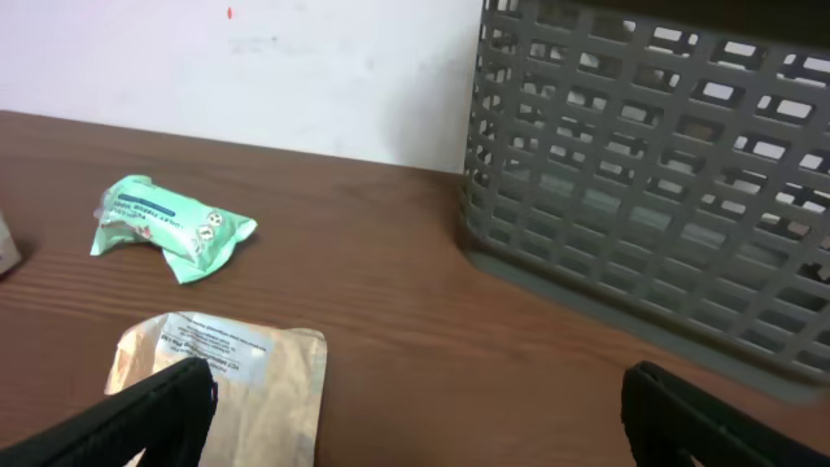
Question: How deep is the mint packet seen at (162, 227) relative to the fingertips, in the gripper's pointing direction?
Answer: Looks like 24.1 cm.

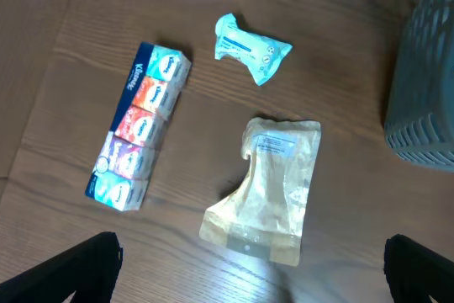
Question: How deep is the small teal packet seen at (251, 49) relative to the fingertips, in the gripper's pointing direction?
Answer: Looks like 38.5 cm.

